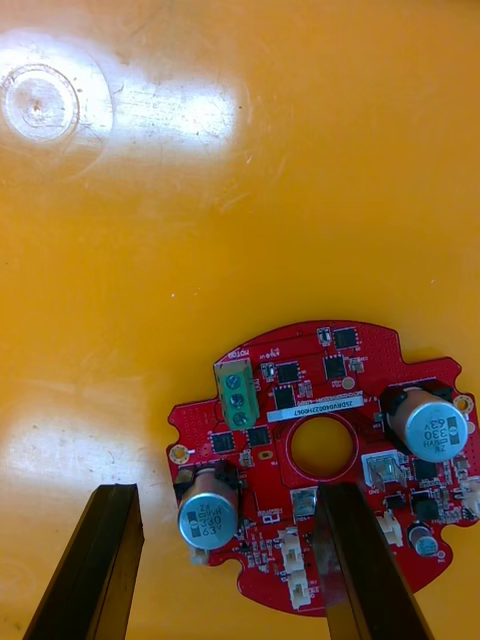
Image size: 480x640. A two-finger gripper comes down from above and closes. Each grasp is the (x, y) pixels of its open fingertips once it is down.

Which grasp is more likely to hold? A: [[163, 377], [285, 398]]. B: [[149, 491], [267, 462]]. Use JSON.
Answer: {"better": "B", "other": "misses"}

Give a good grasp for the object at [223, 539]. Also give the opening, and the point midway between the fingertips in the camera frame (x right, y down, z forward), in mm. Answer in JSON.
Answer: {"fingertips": [[147, 485], [277, 498]], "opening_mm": 38, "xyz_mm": [-5, 53, 114]}

